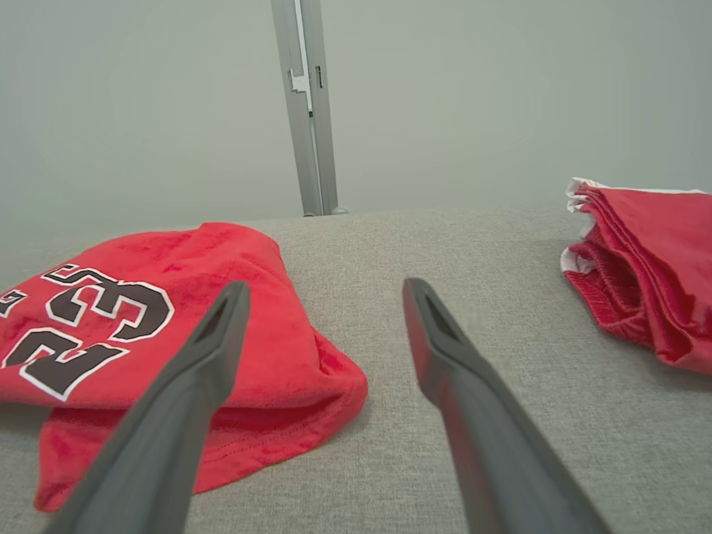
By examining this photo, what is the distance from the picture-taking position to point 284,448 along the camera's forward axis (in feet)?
0.64

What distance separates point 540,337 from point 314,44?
511mm

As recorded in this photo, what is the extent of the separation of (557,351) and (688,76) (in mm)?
577

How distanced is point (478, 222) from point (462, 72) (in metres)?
0.30

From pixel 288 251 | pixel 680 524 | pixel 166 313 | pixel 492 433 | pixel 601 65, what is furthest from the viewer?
pixel 601 65

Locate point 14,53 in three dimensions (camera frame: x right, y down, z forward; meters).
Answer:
(-0.544, -0.343, 0.529)

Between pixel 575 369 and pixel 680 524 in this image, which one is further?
pixel 575 369

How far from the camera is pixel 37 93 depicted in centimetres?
56.7

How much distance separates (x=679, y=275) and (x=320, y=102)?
1.703ft

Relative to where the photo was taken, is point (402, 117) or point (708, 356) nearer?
point (708, 356)

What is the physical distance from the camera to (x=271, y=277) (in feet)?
0.83

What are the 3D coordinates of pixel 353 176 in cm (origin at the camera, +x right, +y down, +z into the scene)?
(-0.6, -16.3, 69.1)

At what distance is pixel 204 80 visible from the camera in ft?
1.88

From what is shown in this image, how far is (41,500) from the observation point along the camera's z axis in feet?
0.55

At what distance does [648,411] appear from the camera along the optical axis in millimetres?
215

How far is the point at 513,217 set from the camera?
41.0 cm

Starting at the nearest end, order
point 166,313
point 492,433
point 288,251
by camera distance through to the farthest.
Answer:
point 492,433, point 166,313, point 288,251

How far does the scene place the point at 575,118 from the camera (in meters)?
0.61

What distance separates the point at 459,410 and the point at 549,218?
1.252 ft

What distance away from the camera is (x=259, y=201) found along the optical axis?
706 mm

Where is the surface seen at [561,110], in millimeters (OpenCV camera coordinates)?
(308, -237, 607)

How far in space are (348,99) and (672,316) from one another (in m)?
0.52

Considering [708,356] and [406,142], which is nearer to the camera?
[708,356]
